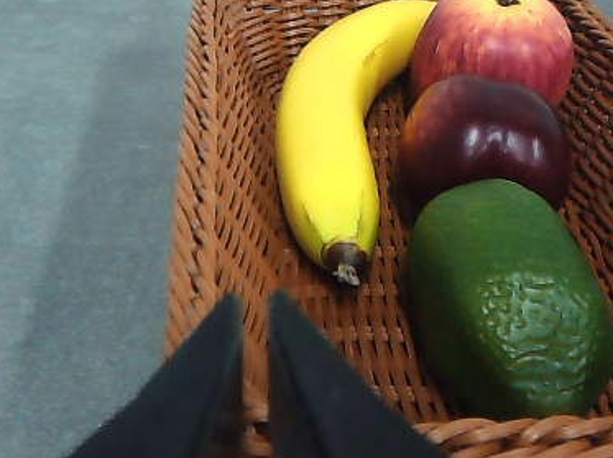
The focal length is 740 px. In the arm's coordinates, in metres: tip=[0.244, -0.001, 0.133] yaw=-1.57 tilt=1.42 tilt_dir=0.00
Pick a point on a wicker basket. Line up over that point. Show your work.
Wicker basket: pixel (212, 168)
Going straight down, the gripper lands: below the image
Gap right in the image ≈ -0.015 m
Gap up in the image ≈ 0.123 m
Image right, in the arm's axes = (cos(yaw), sin(yaw)) = (cos(-1.57), sin(-1.57)) = (0.001, -1.000)
Image up, in the arm's axes = (-sin(yaw), cos(yaw)) = (1.000, 0.001)
Move = gap right × image right + gap up × image up = -0.015 × (0.001, -1.000) + 0.123 × (1.000, 0.001) = (0.123, 0.015) m
Target = tip + move = (0.244, -0.001) + (0.123, 0.015) = (0.367, 0.014) m
Distance to move = √(0.123² + 0.015²) = 0.124 m
Already lined up (within 0.02 m)? 0.124 ≥ 0.02, so no
